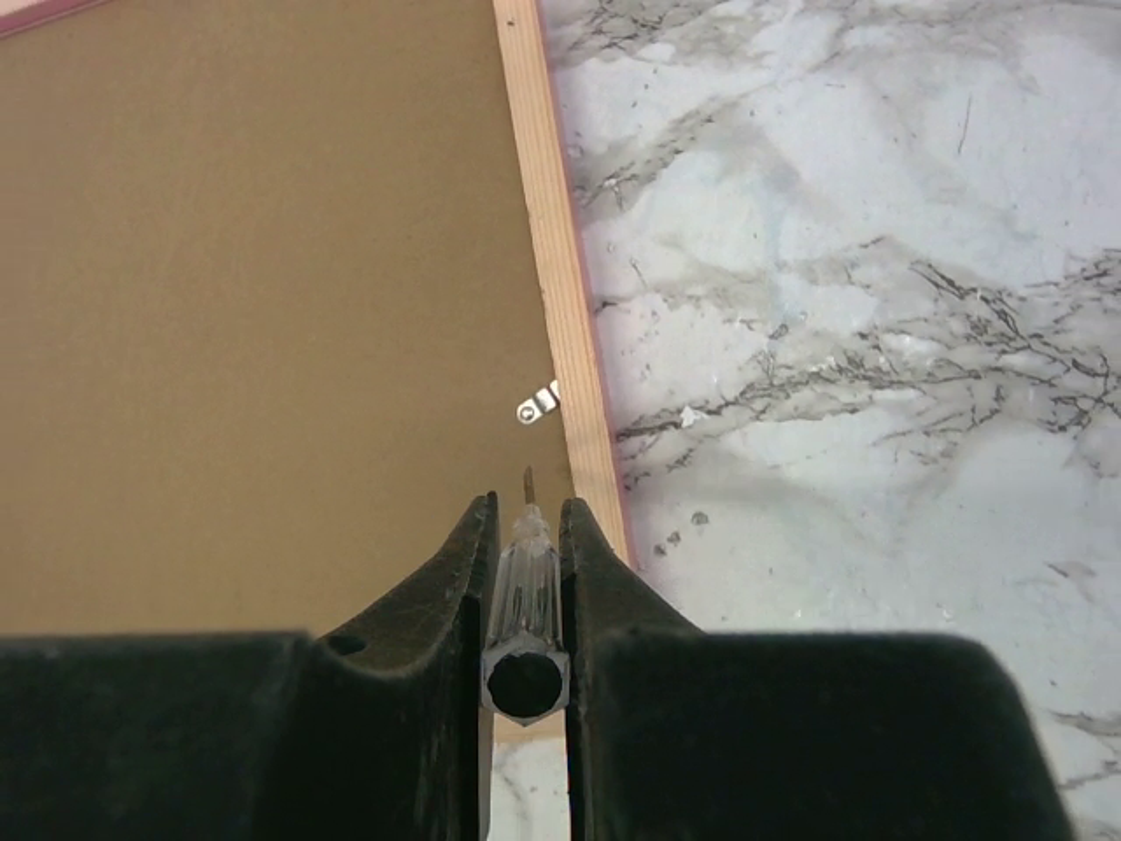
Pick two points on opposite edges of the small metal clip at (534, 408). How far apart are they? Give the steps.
Physical size ≈ 1.8 cm
Endpoints: (518, 420), (558, 391)
Size in the image = √((558 − 518)² + (420 − 391)²) = 49 px
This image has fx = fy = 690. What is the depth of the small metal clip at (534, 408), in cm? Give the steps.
Depth = focal length × physical size ÷ size in the image = 690 × 1.8 ÷ 49 = 25.3 cm
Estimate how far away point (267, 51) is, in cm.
27.4
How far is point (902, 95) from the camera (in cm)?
23.7
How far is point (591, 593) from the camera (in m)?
0.092
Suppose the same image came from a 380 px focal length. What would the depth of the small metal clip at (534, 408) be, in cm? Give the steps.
Depth = focal length × physical size ÷ size in the image = 380 × 1.8 ÷ 49 = 14.0 cm
